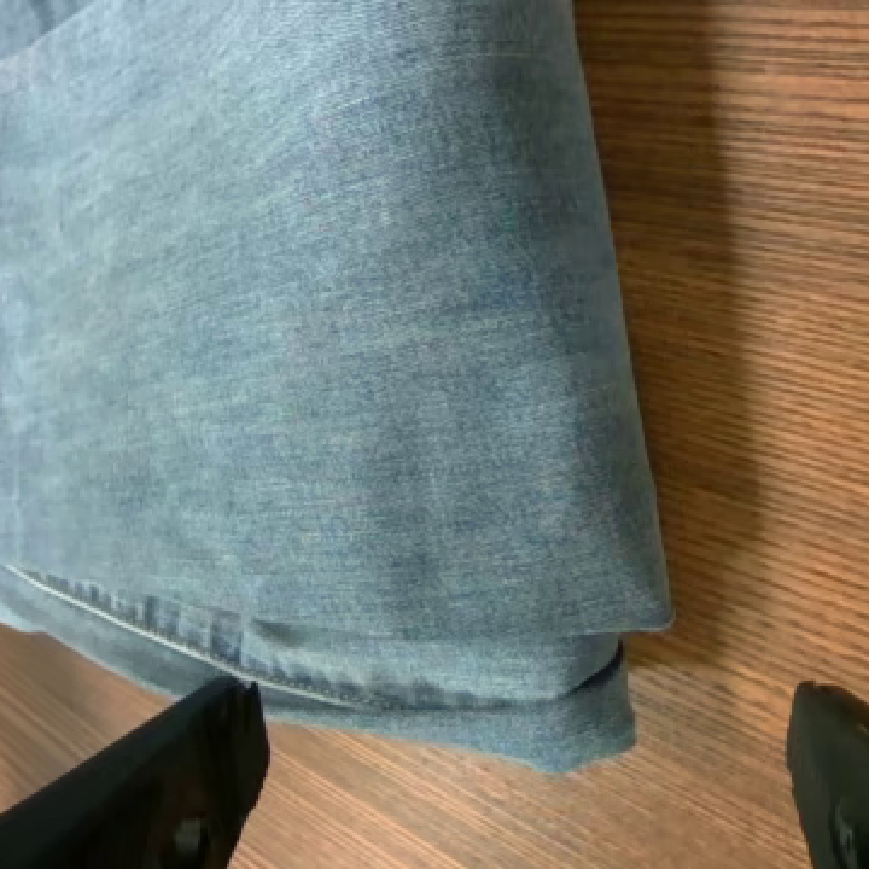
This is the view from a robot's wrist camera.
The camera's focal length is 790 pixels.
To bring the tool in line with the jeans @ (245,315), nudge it left.
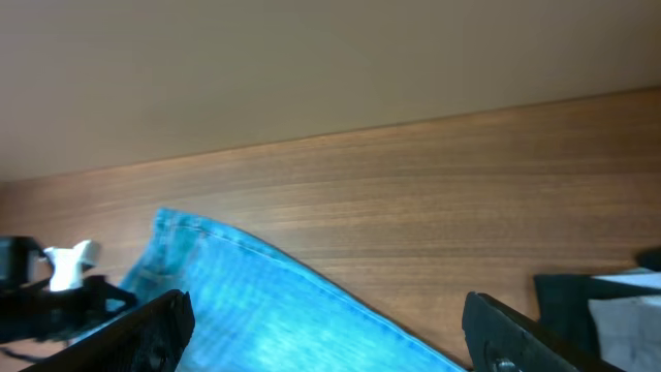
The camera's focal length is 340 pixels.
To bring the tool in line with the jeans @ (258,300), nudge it left.
